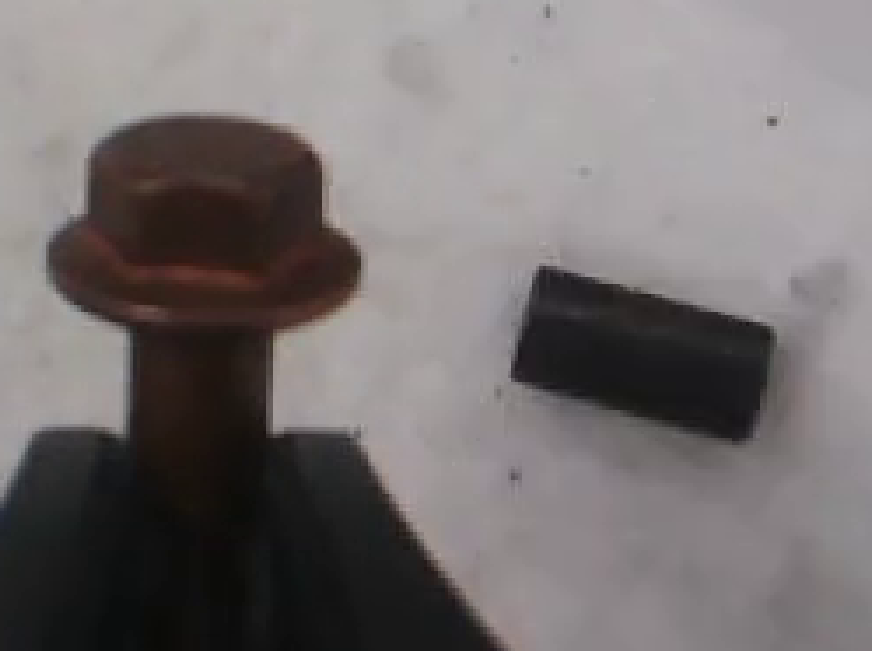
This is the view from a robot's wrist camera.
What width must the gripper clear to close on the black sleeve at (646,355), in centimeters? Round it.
2

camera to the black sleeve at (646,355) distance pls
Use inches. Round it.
10

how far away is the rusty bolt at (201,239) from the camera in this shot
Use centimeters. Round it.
11

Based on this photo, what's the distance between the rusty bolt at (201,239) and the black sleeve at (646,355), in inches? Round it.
6

